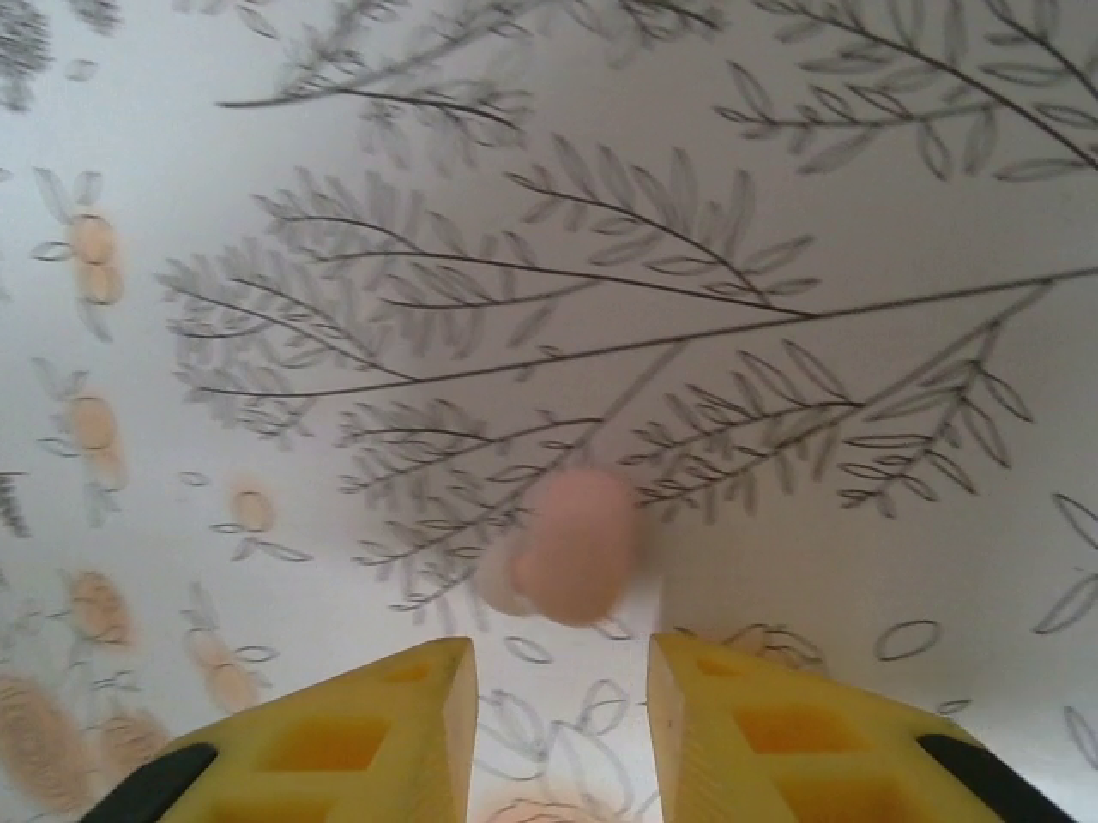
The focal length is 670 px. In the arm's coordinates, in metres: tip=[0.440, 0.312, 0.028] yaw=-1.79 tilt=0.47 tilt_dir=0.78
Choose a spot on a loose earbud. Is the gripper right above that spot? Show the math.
Loose earbud: at (575, 544)
Spot straight below the gripper: (586, 633)
Offset right in the picture ≈ -0.001 m
Offset up in the picture ≈ 0.015 m
Picture right, in the arm's axes = (cos(yaw), sin(yaw)) = (cos(-1.79), sin(-1.79)) = (-0.217, -0.976)
Picture up, in the arm's axes = (-sin(yaw), cos(yaw)) = (0.976, -0.217)
Move = offset right · picture right + offset up · picture up = -0.001 · (-0.217, -0.976) + 0.015 · (0.976, -0.217) = (0.015, -0.002) m
New position = tip + move = (0.440, 0.312) + (0.015, -0.002) = (0.455, 0.310) m
Distance to move = √(0.015² + (-0.002)²) = 0.015 m
Lined up (within 0.02 m)? 0.015 < 0.02, so yes
